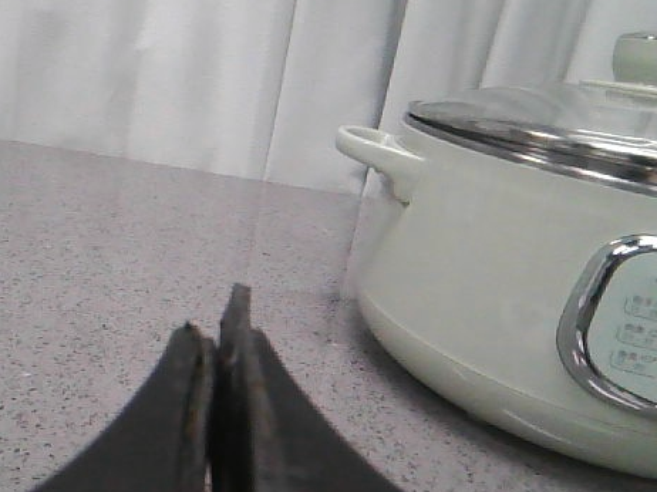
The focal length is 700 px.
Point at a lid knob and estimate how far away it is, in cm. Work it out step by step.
Location: (646, 57)
Endpoints: (646, 33), (646, 84)
Size in pixels = 84 - 33 = 51 px
Physical size ≈ 2.5 cm
Distance from the camera = focal length * physical size / size in pixels = 700 * 2.5 / 51 = 34.3 cm
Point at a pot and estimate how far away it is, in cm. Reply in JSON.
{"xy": [519, 286], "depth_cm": 29.9}
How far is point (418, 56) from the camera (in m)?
0.75
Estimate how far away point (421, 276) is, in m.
0.34
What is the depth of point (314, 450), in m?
0.08
